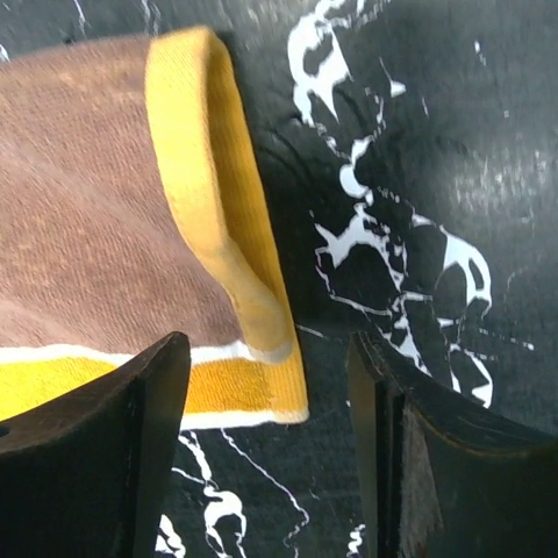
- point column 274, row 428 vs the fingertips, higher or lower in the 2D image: lower
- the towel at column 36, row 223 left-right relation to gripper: left
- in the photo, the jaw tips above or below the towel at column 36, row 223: below
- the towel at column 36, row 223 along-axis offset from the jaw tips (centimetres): 4.2
